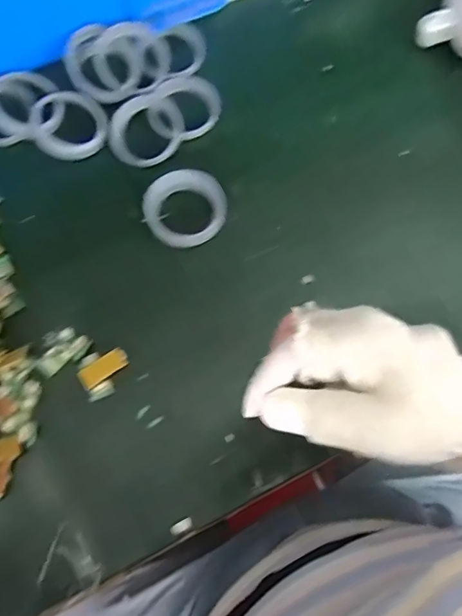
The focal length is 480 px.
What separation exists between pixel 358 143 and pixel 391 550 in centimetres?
34.1

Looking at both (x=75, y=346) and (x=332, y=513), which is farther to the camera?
(x=332, y=513)

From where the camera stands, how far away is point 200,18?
17.58 inches

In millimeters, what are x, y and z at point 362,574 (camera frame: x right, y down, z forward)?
(90, 182, 325)

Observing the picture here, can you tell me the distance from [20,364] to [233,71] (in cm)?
32.2

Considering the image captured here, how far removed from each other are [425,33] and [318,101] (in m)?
0.113

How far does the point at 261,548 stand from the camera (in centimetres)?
42.6

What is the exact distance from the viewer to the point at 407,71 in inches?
17.30

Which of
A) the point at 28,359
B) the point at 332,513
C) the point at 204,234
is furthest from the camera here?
the point at 332,513

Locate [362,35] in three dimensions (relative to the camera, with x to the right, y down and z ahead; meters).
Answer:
(0.127, -0.263, 0.459)

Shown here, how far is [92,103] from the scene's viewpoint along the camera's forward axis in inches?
16.51

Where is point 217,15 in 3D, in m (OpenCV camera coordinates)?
(-0.012, -0.276, 0.448)

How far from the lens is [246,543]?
1.413 ft

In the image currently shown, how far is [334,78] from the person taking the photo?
44.4cm

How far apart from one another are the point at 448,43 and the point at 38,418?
1.544 feet

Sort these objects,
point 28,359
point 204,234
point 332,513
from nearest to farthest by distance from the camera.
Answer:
1. point 28,359
2. point 204,234
3. point 332,513

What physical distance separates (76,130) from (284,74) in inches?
7.87

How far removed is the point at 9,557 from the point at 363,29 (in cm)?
53.7

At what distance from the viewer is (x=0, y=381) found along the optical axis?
1.117 feet

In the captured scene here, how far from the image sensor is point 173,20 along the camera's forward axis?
456 millimetres

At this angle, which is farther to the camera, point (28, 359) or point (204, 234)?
point (204, 234)

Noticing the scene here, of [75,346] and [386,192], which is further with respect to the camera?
[386,192]

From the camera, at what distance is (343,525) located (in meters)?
0.387
